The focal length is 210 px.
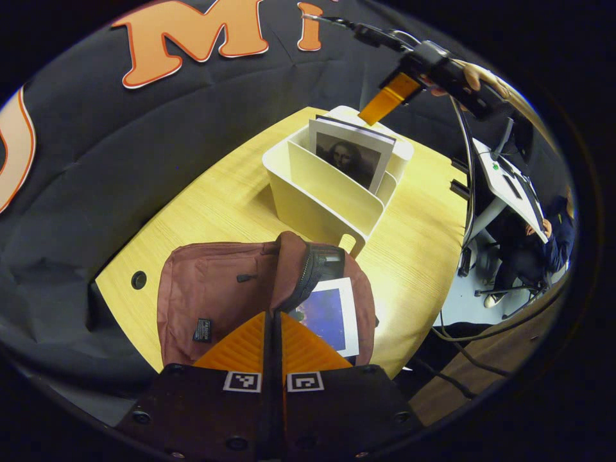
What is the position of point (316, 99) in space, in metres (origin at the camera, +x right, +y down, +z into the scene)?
(0.079, -0.687, 0.775)

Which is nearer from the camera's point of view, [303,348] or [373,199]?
[303,348]

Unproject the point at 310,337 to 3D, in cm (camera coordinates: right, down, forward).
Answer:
(0.4, 7.1, 10.8)

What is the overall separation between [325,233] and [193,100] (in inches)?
17.93

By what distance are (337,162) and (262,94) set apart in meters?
0.38

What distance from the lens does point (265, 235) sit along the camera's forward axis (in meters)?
0.47

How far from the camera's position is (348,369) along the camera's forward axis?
69mm

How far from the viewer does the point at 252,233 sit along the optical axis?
18.56 inches

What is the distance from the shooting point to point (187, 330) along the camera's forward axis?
284mm

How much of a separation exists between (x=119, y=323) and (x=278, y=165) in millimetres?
584

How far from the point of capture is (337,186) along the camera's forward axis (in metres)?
0.41

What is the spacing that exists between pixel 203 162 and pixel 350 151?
413mm

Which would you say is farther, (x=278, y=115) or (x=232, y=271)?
(x=278, y=115)

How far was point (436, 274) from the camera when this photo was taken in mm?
446

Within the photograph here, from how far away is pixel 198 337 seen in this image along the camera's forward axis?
27.7 cm

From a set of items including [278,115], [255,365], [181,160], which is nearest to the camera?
[255,365]

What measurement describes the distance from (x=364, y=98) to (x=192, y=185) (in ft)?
3.34

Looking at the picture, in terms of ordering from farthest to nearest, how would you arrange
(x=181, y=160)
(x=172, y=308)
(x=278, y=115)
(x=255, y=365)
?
(x=278, y=115), (x=181, y=160), (x=172, y=308), (x=255, y=365)

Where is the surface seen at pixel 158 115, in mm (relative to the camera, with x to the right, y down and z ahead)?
(-287, -280, 273)

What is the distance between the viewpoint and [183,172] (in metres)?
0.46

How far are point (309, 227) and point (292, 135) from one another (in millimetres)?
221

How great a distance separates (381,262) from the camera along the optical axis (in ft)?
1.48

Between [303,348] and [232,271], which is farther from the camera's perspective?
[232,271]
